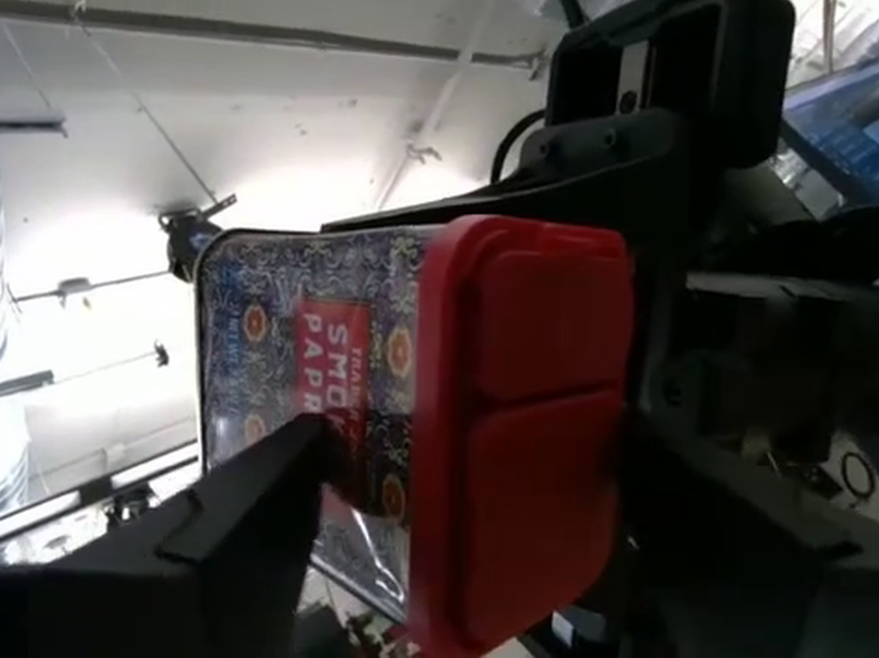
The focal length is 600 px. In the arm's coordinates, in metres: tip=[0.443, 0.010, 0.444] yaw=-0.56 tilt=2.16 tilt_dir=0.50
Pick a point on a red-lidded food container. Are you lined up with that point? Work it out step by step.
Red-lidded food container: at (439, 333)
Going straight down, the gripper lands at: (576, 566)
Error right in the image ≈ -0.003 m
Error up in the image ≈ -0.035 m, ignoring height (the point only appears above the landing spot because of the viewpoint)
Image right, in the arm's axes = (cos(yaw), sin(yaw)) = (cos(-0.56), sin(-0.56)) = (0.847, -0.531)
Image up, in the arm's axes = (-sin(yaw), cos(yaw)) = (0.531, 0.847)
Move = error right · image right + error up · image up = -0.003 · (0.847, -0.531) + (-0.035) · (0.531, 0.847) = (-0.021, -0.028) m
Goal = tip + move = (0.443, 0.010) + (-0.021, -0.028) = (0.422, -0.018) m
Length of the move = √((-0.021)² + (-0.028)²) = 0.035 m
Lined up (within 0.02 m)? 0.035 ≥ 0.02, so no
